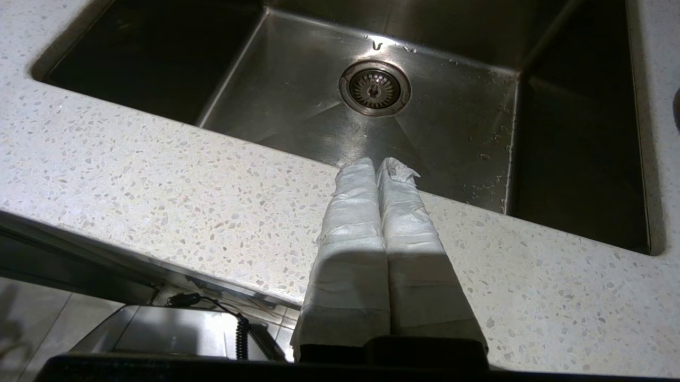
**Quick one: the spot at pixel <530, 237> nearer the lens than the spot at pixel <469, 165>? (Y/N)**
Y.

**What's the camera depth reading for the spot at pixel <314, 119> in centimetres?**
53.1 centimeters.

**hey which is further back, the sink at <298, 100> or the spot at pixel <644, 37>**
The sink at <298, 100>.

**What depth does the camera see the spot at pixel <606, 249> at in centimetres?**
22.6 centimeters.

